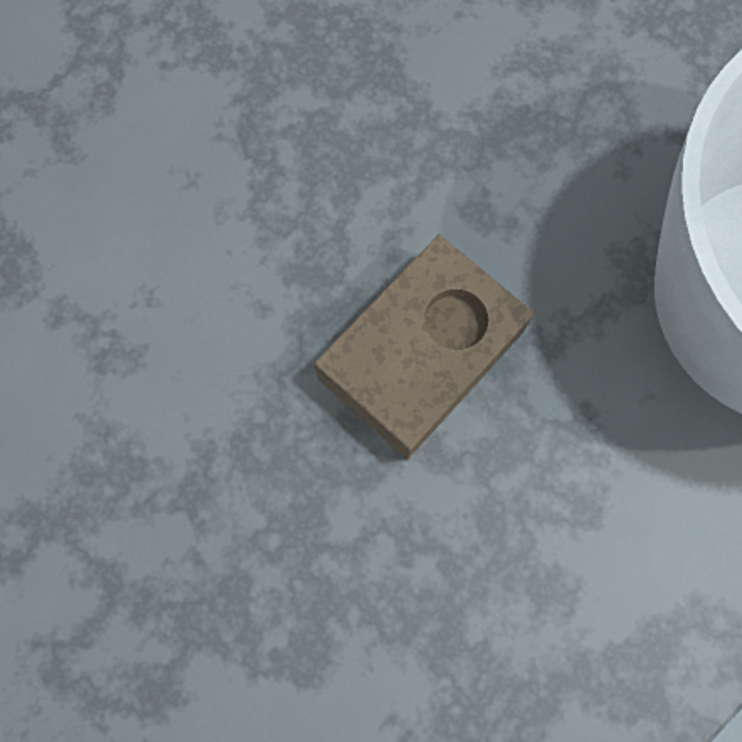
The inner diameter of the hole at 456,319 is 2 centimeters.
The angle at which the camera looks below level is 76°.
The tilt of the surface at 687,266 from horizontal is 81°.
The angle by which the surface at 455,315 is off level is 0°.
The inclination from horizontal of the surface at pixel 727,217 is 0°.
